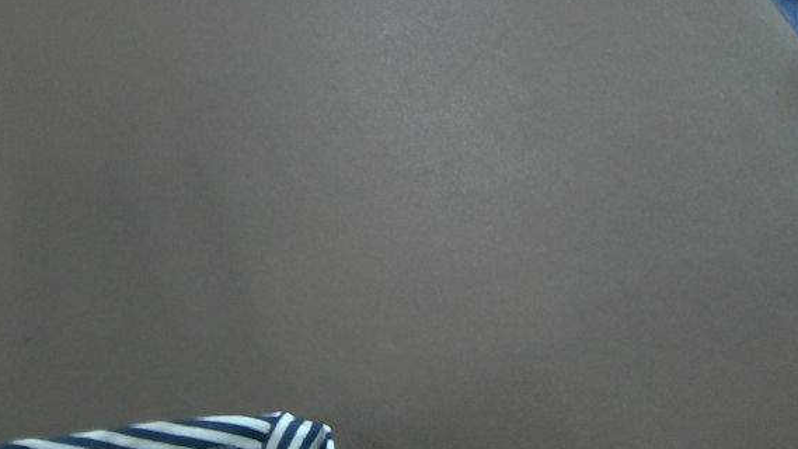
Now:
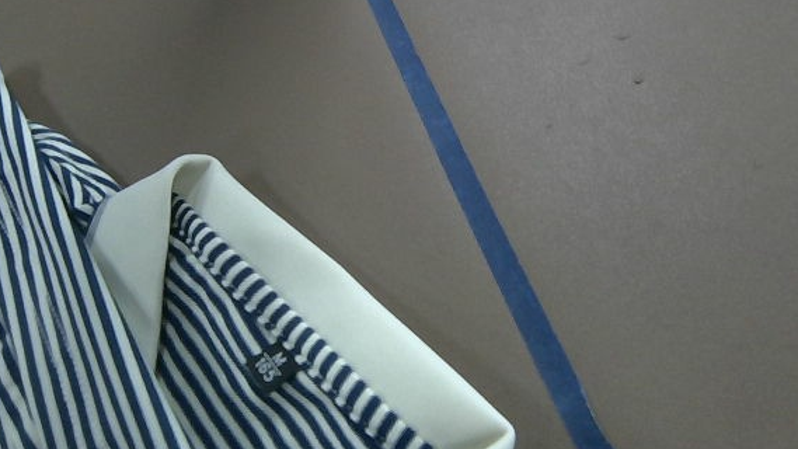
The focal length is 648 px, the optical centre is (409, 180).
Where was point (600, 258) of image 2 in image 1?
out of view
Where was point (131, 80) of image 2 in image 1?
out of view
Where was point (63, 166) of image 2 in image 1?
out of view
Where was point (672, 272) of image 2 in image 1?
out of view
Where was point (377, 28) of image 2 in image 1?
out of view
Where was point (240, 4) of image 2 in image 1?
out of view
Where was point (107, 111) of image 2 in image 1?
out of view
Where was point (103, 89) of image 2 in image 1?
out of view
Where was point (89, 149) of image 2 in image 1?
out of view
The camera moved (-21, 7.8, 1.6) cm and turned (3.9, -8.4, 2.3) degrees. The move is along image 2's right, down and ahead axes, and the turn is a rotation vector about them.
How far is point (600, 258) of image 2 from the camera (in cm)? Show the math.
Same point in image 1: out of view, so can't triangulate
Depth ≈ 21.5 cm
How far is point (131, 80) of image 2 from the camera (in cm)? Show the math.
Same point in image 1: out of view, so can't triangulate
Depth ≈ 29.8 cm
